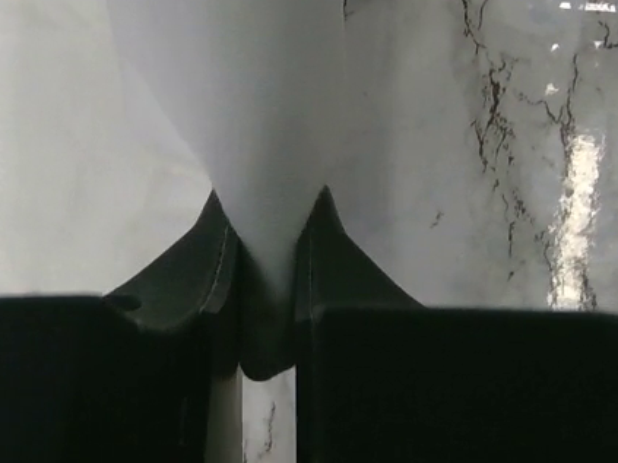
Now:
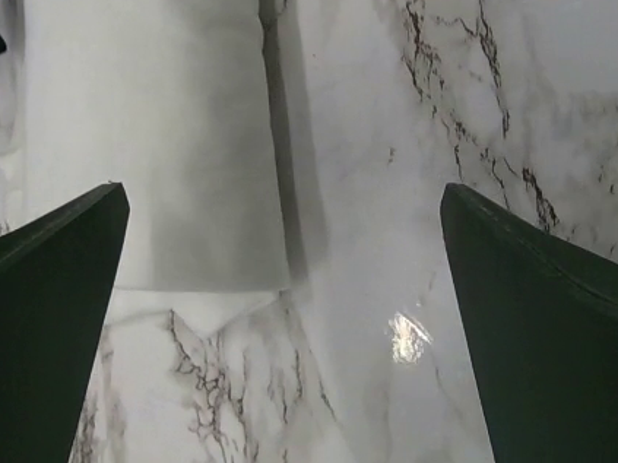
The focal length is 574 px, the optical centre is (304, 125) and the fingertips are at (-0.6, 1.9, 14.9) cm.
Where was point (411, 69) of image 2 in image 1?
[480, 137]
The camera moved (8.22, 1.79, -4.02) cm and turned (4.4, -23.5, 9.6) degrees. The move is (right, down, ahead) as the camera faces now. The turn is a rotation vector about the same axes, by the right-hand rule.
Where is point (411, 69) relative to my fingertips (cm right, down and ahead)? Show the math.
In image 1: (480, 137)
Lens distortion: small
Corrected for the turn = (480, 137) rotated by (-4.4, 23.5, -9.6) degrees = (799, 130)
Disparity in x = 799 - 411 = 388 px
Pixels from centre = 799 - 304 = 495 px
Depth = (focal length × move right - pixels from centre × move ahead) / disparity = (574 × 8.22 - 495 × (-4.02)) / 388 = (4718.28 - (-1989.9)) / 388 = 6708.18 / 388 = 17.3 cm
Right of the camera = (x - centre x) × depth / focal length = (411 - 304) × 17.3 / 574 = 3.2 cm
Down from the camera = (y - centre y) × depth / focal length = (69 - 125) × 17.3 / 574 = -1.7 cm
From the fingertips = (right, down, depth) - fingertips = (3.2, -1.7, 17.3) - (-0.6, 1.9, 14.9) = (3.8, -3.6, 2.4) cm
Would closing now pinch that exact spot? no
